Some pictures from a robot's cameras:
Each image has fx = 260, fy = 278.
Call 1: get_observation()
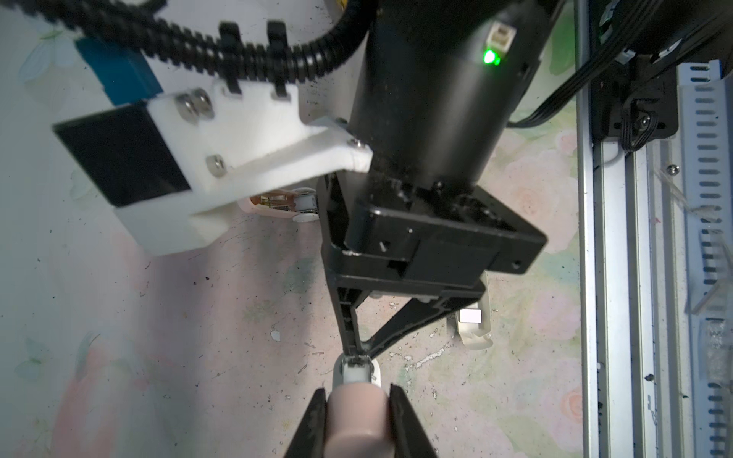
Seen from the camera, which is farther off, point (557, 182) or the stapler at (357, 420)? Point (557, 182)
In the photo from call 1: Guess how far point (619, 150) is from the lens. Around 10.0 inches
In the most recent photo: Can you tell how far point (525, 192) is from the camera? Around 10.3 inches
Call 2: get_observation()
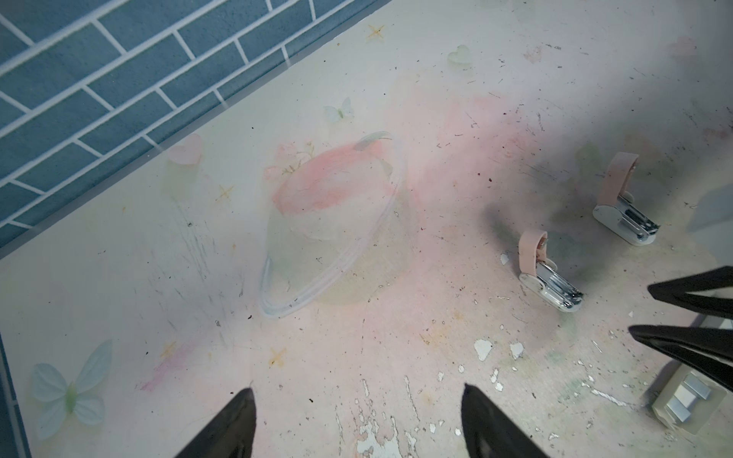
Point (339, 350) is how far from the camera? Around 11.7 inches
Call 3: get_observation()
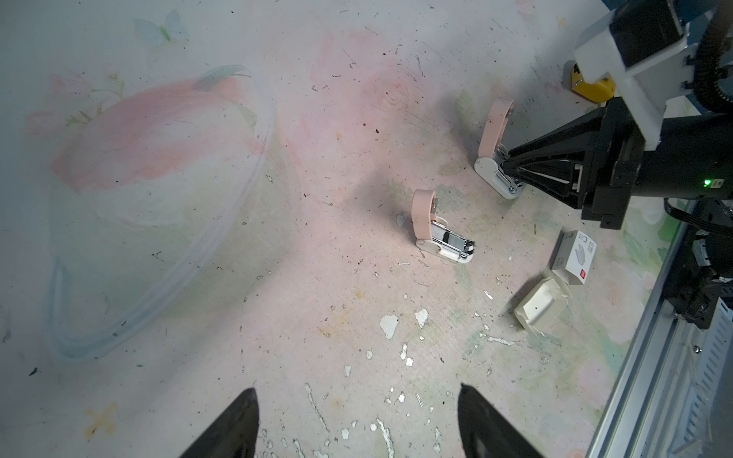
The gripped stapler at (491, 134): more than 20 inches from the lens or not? No
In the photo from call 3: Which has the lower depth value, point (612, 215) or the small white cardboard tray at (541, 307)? Point (612, 215)
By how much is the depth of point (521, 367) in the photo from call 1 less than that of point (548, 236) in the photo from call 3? 2.7 inches
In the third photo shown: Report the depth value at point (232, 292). Around 8.7 inches
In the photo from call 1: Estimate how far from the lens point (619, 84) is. Around 9.6 inches
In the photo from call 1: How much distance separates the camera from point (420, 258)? Around 3.2 inches
